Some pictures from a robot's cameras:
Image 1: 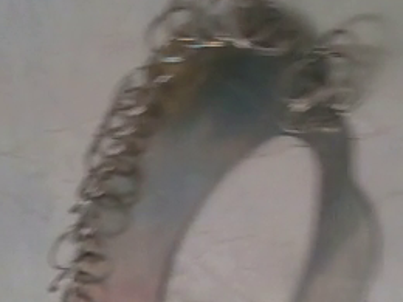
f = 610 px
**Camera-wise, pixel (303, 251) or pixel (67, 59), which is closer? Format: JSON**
{"answer": "pixel (303, 251)"}

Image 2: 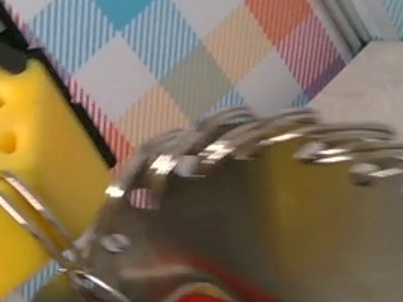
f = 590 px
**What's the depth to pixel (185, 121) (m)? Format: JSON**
{"answer_m": 0.874}

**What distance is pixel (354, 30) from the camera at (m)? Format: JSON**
{"answer_m": 0.942}

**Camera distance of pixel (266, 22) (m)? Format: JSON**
{"answer_m": 0.904}

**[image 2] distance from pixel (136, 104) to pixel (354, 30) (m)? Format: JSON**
{"answer_m": 0.363}

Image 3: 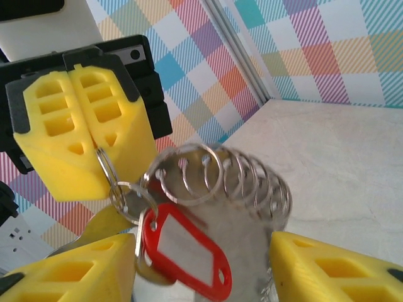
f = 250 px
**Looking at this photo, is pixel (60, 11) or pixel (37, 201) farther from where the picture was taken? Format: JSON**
{"answer": "pixel (37, 201)"}

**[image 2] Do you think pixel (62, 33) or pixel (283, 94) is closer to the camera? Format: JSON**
{"answer": "pixel (62, 33)"}

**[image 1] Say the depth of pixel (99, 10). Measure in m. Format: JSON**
{"answer_m": 0.260}

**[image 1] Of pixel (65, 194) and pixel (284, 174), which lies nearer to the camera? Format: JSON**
{"answer": "pixel (284, 174)"}

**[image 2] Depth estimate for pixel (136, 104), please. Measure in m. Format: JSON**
{"answer_m": 0.838}

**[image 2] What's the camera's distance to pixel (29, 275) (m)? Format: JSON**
{"answer_m": 0.098}

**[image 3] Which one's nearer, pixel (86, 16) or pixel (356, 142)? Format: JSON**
{"answer": "pixel (86, 16)"}

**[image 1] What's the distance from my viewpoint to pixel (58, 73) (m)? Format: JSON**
{"answer_m": 0.280}

